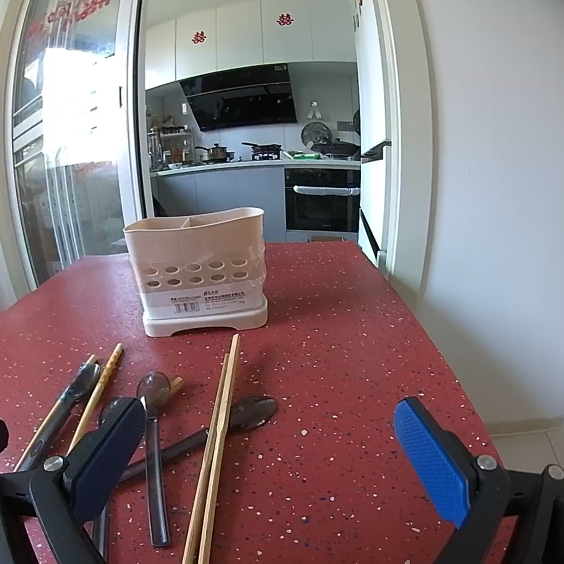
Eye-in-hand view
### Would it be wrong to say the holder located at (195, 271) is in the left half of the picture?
No.

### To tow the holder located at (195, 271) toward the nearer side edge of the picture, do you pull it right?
No.

